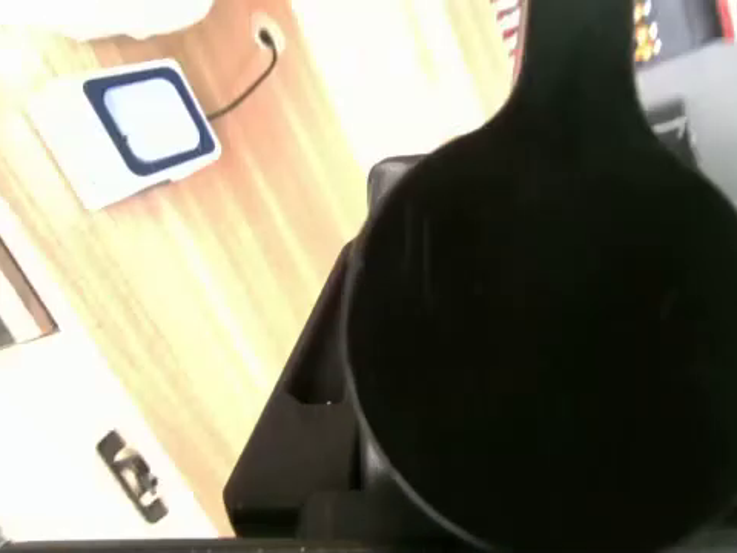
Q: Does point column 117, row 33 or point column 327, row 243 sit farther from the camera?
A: That would be point column 327, row 243.
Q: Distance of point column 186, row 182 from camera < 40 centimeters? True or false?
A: False.
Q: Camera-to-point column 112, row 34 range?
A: The depth is 47.1 centimeters.
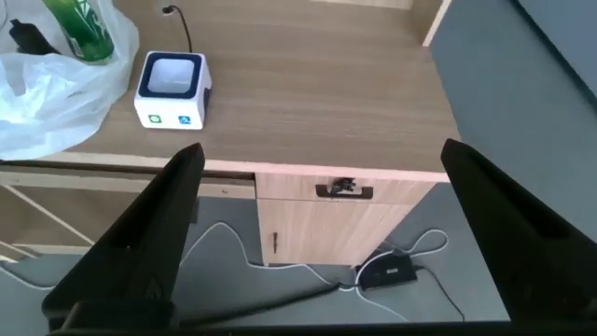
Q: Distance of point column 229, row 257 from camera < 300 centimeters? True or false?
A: True.
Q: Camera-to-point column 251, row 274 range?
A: The depth is 105.5 centimeters.
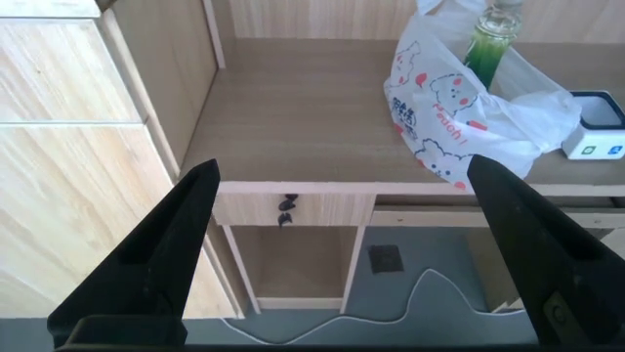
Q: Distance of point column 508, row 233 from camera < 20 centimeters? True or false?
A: True.
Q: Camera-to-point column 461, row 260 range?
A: The depth is 115.0 centimeters.
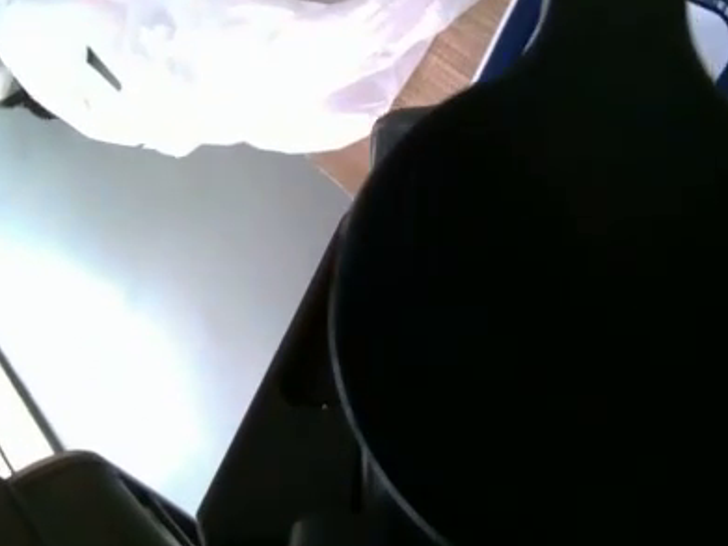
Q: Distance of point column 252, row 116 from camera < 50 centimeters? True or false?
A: True.
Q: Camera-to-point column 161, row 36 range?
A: The depth is 22.8 centimeters.
